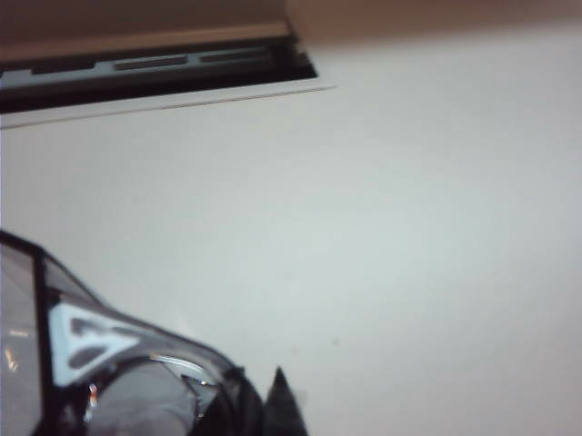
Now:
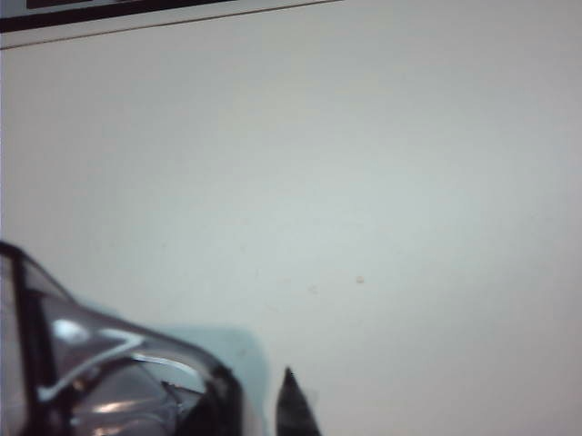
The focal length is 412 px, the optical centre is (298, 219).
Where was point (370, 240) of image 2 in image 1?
[338, 307]
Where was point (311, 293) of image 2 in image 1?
[286, 356]
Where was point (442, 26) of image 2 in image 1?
[402, 116]
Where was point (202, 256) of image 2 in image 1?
[190, 322]
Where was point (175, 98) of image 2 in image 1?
[171, 176]
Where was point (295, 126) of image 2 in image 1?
[275, 203]
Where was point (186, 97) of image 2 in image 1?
[180, 175]
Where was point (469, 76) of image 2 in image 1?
[424, 161]
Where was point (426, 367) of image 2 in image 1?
[383, 423]
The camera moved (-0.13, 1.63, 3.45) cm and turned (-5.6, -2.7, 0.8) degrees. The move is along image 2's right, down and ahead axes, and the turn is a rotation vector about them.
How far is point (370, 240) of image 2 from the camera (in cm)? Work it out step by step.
In image 1: (338, 307)
Lens distortion: small
Corrected for the turn = (338, 307) rotated by (5.6, 2.7, -0.8) degrees = (358, 265)
Disparity in y = 265 - 240 = 25 px
Pixels from centre = 265 - 219 = 46 px
Depth = (focal length * move down - pixels from centre * move ahead) / disparity = (412 * 1.63 - 46 * 3.45) / 25 = (671.56 - 158.7) / 25 = 512.86 / 25 = 20.5 cm
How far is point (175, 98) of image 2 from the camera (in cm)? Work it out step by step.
In image 1: (171, 176)
Lens distortion: small
Corrected for the turn = (171, 176) rotated by (5.6, 2.7, -0.8) degrees = (189, 137)
Disparity in y = 137 - 98 = 39 px
Pixels from centre = 137 - 219 = -82 px
Depth = (focal length * move down - pixels from centre * move ahead) / disparity = (412 * 1.63 - (-82) * 3.45) / 39 = (671.56 - (-282.9)) / 39 = 954.46 / 39 = 24.5 cm
